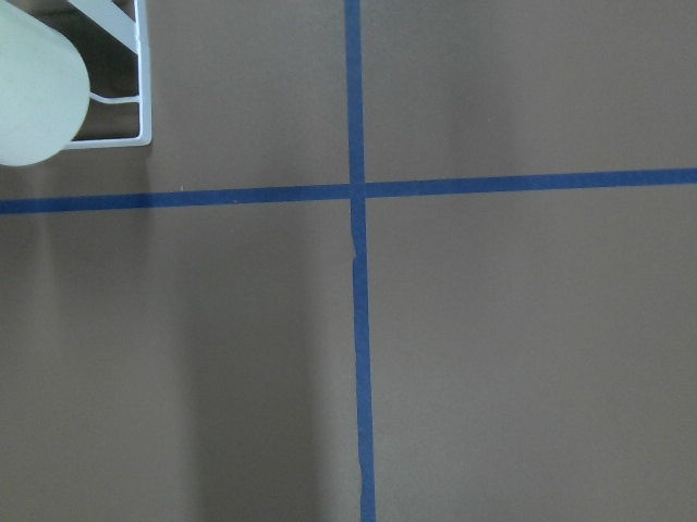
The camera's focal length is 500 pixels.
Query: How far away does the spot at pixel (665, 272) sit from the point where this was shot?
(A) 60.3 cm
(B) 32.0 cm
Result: (B) 32.0 cm
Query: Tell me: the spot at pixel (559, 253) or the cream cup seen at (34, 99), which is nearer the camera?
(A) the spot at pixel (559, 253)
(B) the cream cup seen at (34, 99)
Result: (B) the cream cup seen at (34, 99)
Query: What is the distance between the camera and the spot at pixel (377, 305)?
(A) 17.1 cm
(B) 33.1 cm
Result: (B) 33.1 cm
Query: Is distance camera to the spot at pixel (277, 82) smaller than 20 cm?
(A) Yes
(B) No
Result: (B) No
